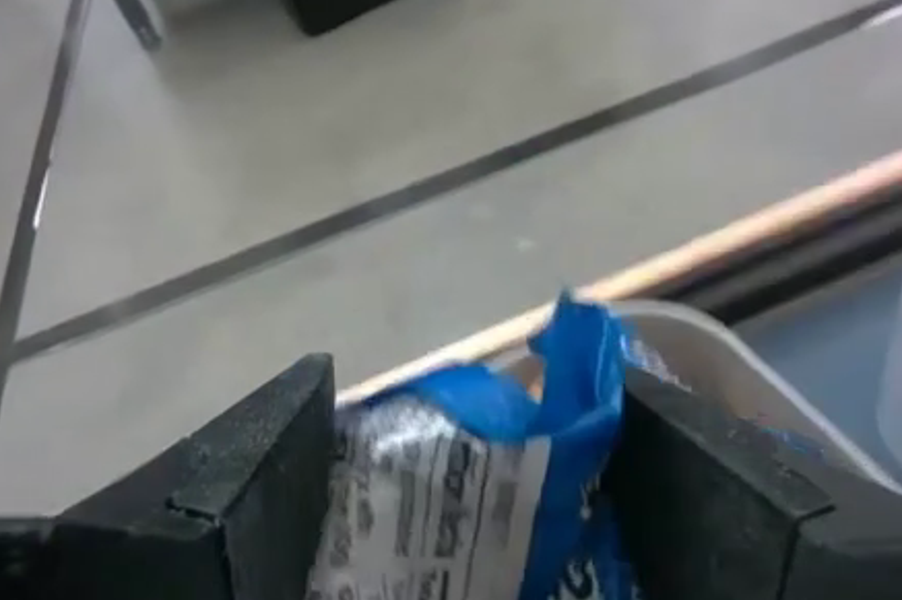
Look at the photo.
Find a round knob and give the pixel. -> not visible
Find a blue-and-silver packet and give the pixel. -> (488,477)
